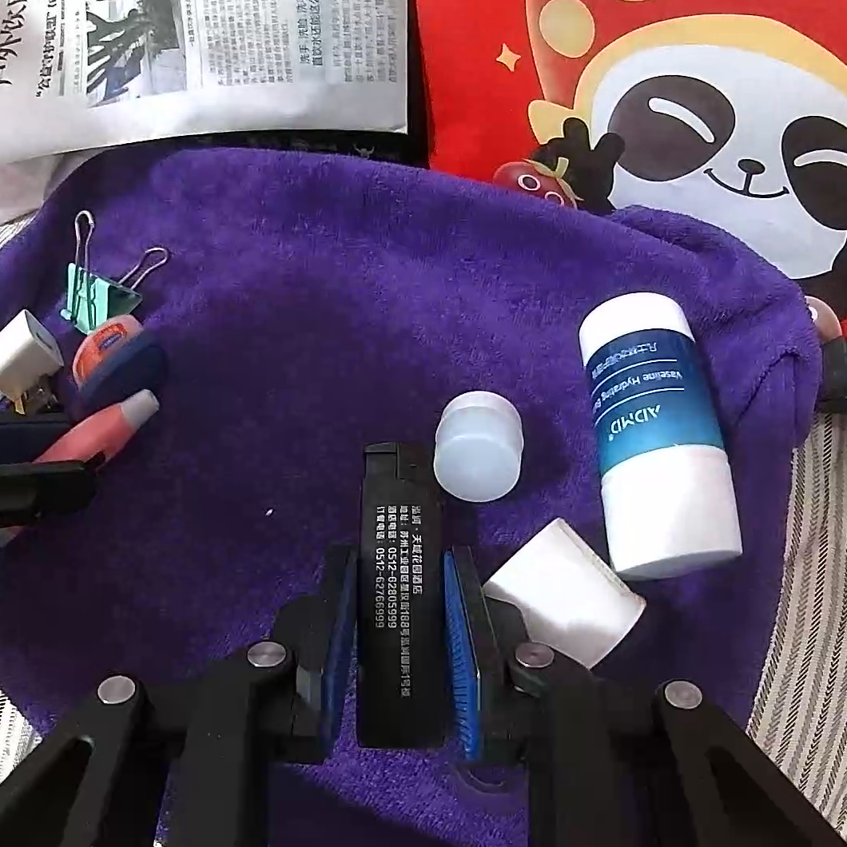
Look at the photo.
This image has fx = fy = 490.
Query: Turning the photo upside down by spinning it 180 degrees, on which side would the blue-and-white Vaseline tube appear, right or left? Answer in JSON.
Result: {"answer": "left"}
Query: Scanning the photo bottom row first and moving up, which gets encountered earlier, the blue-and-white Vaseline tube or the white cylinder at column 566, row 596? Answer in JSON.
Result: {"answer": "the white cylinder"}
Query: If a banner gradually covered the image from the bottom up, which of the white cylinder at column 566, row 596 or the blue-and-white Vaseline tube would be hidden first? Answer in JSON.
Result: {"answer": "the white cylinder"}
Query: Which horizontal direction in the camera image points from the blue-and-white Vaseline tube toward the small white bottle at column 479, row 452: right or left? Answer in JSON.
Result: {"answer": "left"}
